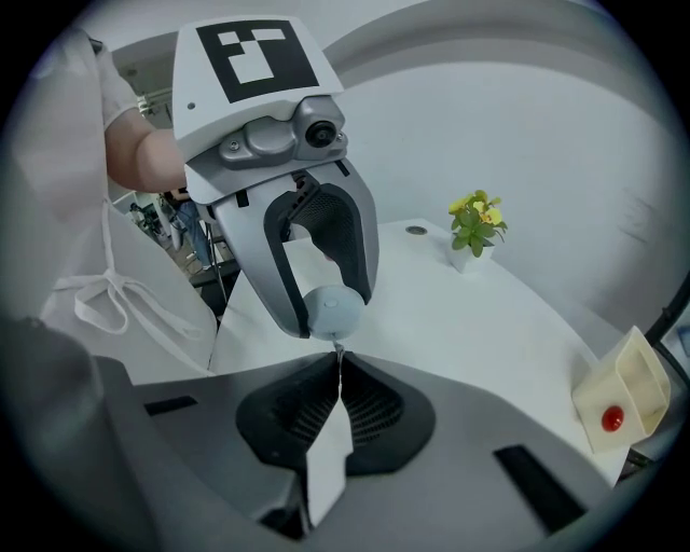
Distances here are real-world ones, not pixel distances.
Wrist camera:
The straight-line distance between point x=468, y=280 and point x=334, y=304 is 0.29 metres.
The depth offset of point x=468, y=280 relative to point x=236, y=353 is 0.08 metres.
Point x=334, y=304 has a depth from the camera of 0.13 metres.
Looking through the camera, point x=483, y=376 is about 0.14 metres away.
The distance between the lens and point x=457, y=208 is 0.26 metres.
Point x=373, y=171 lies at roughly 0.70 metres from the camera.
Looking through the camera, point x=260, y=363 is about 0.19 metres away.
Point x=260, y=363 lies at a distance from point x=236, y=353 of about 0.05 metres.
